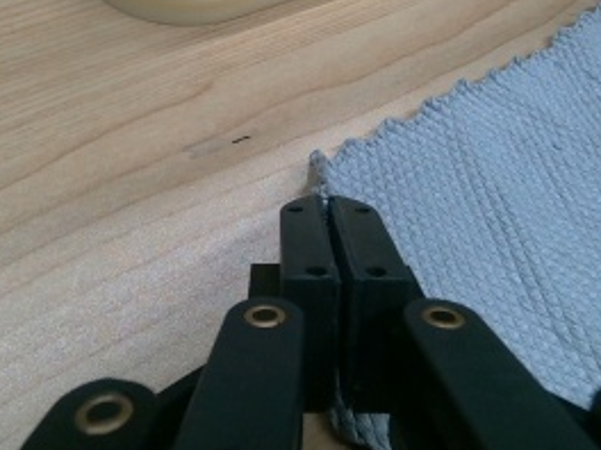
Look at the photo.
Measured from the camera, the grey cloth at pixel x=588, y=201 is 12.4 cm away.
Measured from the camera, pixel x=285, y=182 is 12.3 cm away.
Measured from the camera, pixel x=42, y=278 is 10.6 cm away.
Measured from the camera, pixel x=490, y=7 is 17.7 cm away.
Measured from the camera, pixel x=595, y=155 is 13.6 cm away.
